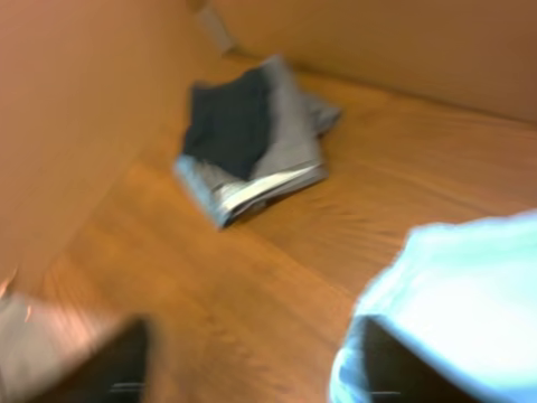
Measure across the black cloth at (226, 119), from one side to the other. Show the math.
Physical span ≈ 15.6 cm
Edge pixels: (191, 114), (270, 127)
Apparent span = sqrt((270 - 191)^2 + (127 - 114)^2) = 80 px
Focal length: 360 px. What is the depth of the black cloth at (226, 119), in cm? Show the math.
Distance = focal length * physical span / apparent span = 360 * 15.6 / 80 = 70.2 cm
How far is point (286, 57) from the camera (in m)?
0.840
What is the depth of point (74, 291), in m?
0.800
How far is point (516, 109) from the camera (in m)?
0.552
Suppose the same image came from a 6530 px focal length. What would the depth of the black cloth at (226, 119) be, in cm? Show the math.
Distance = focal length * physical span / apparent span = 6530 * 15.6 / 80 = 1273.3 cm
